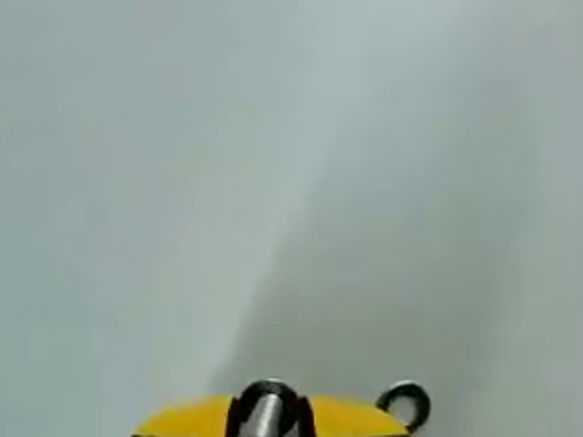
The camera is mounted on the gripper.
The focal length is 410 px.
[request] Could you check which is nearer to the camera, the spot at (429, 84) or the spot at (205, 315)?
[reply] spot at (205, 315)
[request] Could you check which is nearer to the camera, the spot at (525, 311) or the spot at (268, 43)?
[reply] spot at (525, 311)
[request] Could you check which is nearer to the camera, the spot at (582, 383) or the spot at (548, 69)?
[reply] spot at (582, 383)
